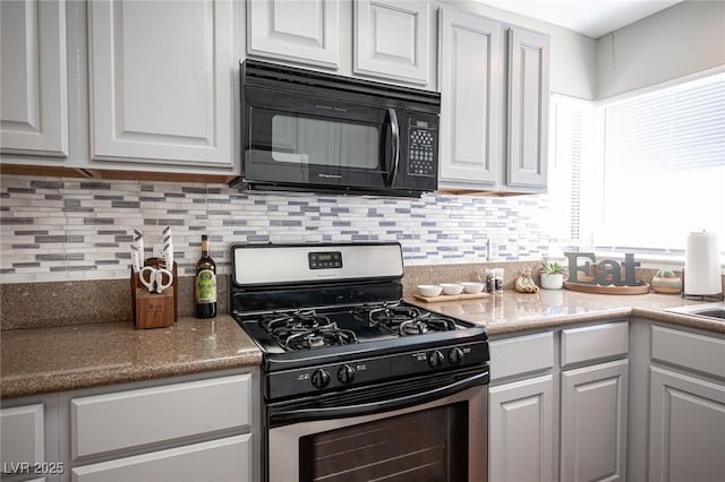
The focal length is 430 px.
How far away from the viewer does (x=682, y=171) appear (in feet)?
7.97

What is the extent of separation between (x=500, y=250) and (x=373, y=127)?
123cm

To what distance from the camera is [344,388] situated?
4.29 ft

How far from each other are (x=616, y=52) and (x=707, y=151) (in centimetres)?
83

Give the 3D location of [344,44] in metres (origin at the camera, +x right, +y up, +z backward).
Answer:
(-0.07, 0.77, -1.69)

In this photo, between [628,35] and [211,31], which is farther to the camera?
[628,35]

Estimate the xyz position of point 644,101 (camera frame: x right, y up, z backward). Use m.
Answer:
(1.71, 0.85, -2.62)

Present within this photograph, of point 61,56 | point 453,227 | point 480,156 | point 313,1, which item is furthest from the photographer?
point 453,227

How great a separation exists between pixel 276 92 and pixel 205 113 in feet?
0.85

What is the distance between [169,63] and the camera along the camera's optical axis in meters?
1.42

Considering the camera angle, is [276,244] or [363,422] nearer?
[363,422]

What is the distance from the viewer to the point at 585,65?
2.78 metres

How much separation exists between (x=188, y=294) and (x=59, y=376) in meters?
0.70

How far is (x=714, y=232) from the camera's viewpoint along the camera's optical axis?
2219 mm

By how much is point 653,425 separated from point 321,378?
1.56 metres

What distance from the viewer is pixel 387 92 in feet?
5.74

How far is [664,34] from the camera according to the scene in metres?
2.44

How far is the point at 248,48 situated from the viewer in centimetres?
153

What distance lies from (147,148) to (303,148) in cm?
52

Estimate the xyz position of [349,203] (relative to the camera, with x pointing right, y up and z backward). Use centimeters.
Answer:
(-6, 18, -209)

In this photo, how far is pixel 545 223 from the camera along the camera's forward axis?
8.88ft

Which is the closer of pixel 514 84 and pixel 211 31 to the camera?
pixel 211 31

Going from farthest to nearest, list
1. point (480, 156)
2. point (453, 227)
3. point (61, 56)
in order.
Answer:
point (453, 227), point (480, 156), point (61, 56)
